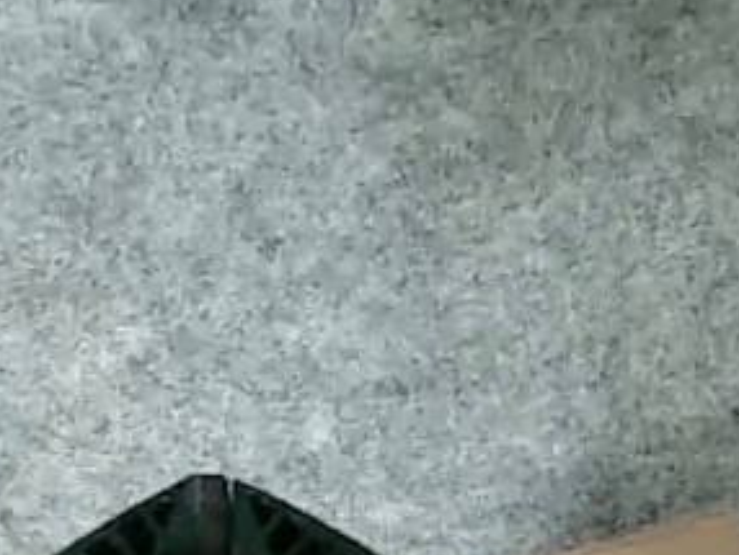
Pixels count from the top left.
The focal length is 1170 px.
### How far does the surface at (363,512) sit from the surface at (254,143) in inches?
About 2.4 in

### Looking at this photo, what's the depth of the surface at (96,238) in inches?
About 7.2 in

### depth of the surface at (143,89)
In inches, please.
About 7.0 in

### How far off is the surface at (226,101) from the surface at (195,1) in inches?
About 0.6 in

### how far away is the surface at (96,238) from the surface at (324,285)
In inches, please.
About 1.5 in

